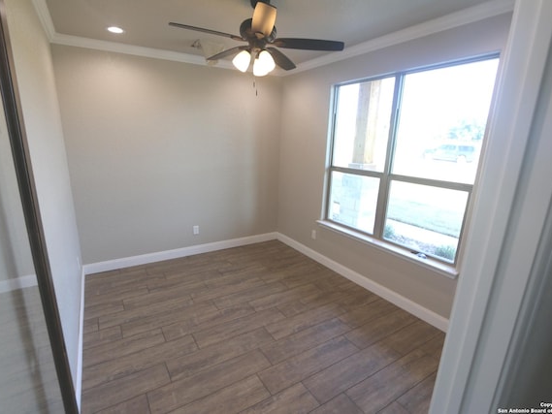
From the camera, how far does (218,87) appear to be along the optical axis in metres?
3.57

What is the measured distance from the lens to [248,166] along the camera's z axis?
13.3 ft

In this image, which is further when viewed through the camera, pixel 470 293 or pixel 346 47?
pixel 346 47

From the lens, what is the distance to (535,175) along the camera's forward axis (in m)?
0.52

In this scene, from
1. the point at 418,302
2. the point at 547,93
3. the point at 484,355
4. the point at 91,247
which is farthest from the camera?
the point at 91,247

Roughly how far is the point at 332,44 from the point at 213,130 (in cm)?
207

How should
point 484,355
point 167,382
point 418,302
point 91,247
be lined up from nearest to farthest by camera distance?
point 484,355
point 167,382
point 418,302
point 91,247

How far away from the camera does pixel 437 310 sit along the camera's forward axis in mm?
2509

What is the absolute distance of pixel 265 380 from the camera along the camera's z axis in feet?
6.24

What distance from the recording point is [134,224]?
11.1ft

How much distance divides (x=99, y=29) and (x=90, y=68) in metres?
0.48

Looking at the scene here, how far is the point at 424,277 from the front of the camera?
257cm

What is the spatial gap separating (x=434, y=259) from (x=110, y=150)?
3.56 meters

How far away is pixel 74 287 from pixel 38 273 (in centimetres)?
144

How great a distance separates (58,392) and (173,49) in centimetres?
324

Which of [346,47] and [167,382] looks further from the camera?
[346,47]

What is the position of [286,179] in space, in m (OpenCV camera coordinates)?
(0.16, -0.42, 4.20)

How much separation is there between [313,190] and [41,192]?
2.90m

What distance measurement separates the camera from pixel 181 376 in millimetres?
1910

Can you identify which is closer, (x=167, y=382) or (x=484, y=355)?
(x=484, y=355)

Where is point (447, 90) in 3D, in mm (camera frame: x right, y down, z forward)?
(1445, -982, 2344)

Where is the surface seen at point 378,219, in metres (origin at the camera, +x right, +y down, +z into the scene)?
(1.11, 0.13, 2.98)

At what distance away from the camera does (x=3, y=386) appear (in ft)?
2.02
